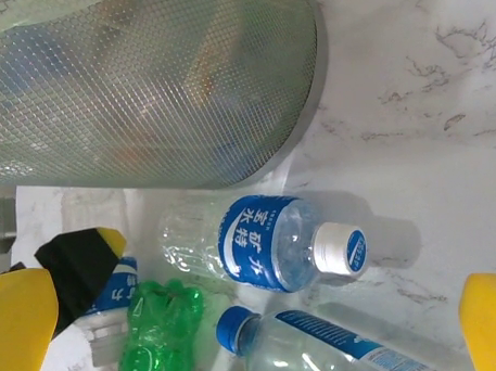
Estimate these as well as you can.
Operator question: how far should I jog the arm left/right and up/down to center on the green-labelled bottle? Use cm. Reply in plain English.
For a straight-on approach to the green-labelled bottle, shift the end effector 7.5 cm to the left and 20.4 cm down.
Please report the distance between the fingertips and the blue label @ (245, 237). Use cm. Reply in plain English.
The distance separating the blue label @ (245, 237) from the fingertips is 18.4 cm.
How far forward is the green-labelled bottle, measured from the fingertips along where the gripper points? Use cm. Reply in plain English.
In the pointing direction, the distance still to close between the jaws and the green-labelled bottle is 17.8 cm.
